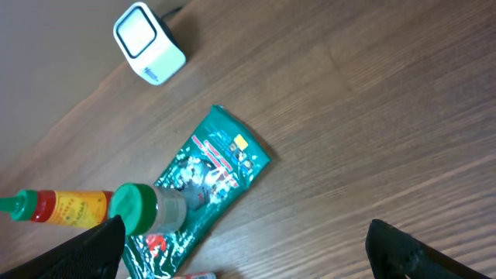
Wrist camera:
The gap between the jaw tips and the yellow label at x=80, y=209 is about 14.7 inches.
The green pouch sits 10.2 inches from the gripper's fingertips.
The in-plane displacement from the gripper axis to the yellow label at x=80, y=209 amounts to 9.7 inches left and 7.0 inches down.
